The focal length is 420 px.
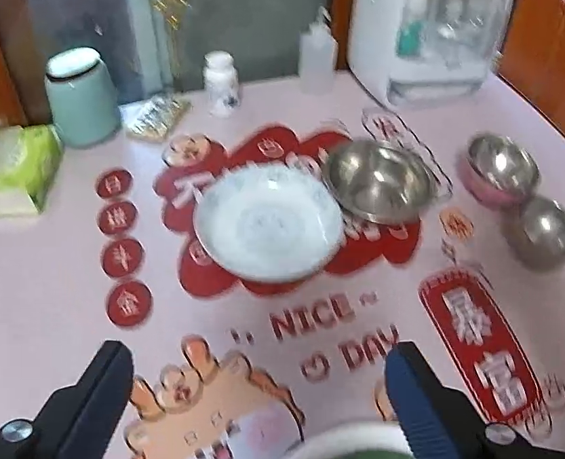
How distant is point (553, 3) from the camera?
1.614 m

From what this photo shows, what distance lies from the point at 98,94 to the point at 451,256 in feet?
1.821

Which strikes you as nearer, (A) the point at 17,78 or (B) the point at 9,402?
(B) the point at 9,402

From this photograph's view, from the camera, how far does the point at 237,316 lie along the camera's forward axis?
1.468 ft

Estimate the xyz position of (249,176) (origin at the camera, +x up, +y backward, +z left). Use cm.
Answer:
(7.0, -55.0, 4.3)

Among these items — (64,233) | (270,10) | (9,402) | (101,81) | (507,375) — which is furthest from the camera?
(270,10)

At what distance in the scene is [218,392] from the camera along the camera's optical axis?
0.391m

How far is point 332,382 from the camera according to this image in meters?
0.405

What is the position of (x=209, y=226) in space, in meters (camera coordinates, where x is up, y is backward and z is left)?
(0.004, -0.502, 0.088)

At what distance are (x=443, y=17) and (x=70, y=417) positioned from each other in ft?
2.490

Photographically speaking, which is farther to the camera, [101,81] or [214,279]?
[101,81]

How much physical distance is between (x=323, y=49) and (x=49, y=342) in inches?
23.67

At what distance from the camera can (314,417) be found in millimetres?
380

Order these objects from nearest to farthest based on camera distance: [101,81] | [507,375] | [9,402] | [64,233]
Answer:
[9,402] → [507,375] → [64,233] → [101,81]

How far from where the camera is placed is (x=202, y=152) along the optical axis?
613mm

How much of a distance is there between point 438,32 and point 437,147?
0.676 ft

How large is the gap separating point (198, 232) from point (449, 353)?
1.050 feet

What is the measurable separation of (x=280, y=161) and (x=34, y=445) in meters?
0.561

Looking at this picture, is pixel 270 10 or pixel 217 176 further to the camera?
pixel 270 10

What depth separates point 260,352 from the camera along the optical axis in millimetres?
423

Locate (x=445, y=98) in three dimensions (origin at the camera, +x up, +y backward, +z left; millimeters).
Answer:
(247, -720, -311)

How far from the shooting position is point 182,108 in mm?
676

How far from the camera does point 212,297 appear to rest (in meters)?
0.461
